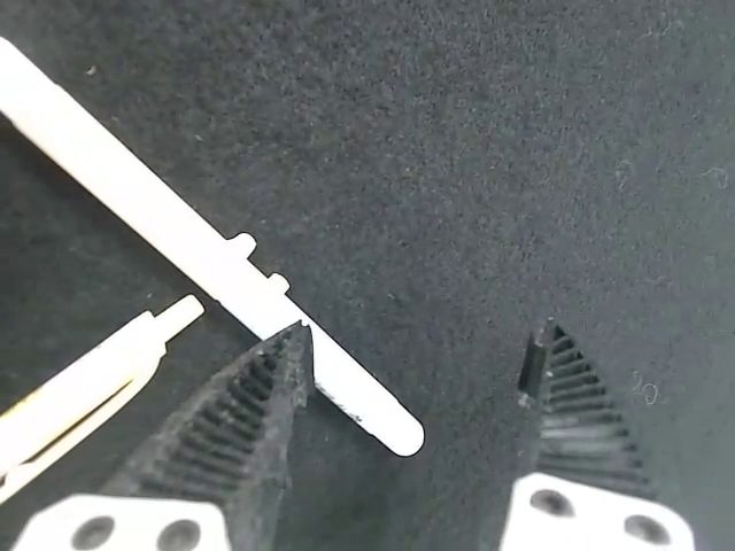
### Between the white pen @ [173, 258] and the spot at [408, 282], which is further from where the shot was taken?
The spot at [408, 282]

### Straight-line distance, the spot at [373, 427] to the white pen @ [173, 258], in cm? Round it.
8cm

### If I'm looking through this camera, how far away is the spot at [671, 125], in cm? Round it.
22cm

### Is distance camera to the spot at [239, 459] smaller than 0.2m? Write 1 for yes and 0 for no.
1

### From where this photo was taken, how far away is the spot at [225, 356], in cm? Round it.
14cm

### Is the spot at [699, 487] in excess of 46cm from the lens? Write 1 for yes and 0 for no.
0

